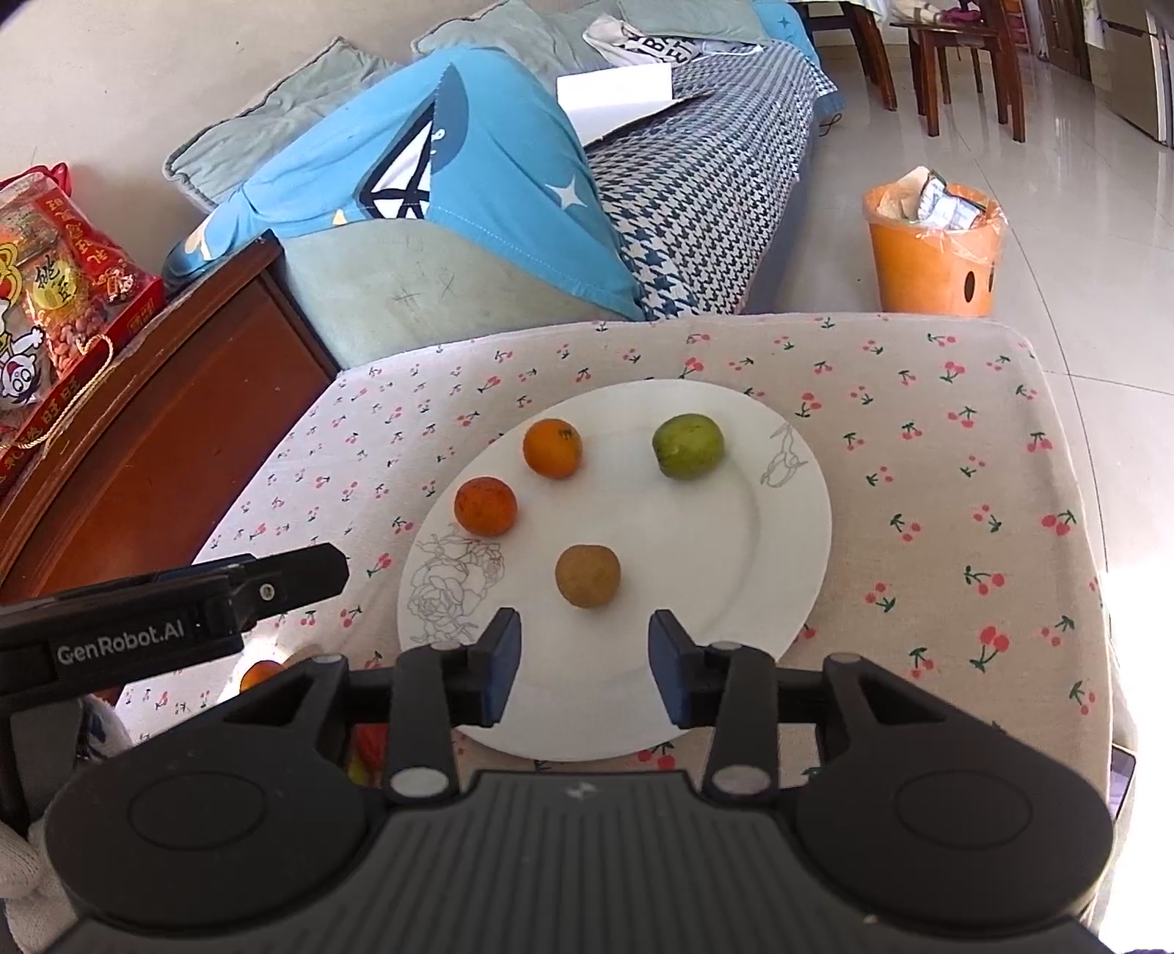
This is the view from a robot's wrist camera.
(1) Tell me the distance from the viewpoint to the white plate seen at [731, 548]. Reply in plain English.
Solution: It's roughly 22.0 cm from the lens.
(2) Width across the green fruit seen at [690, 445], please. Reply in plain English.
Solution: It measures about 3.1 cm.
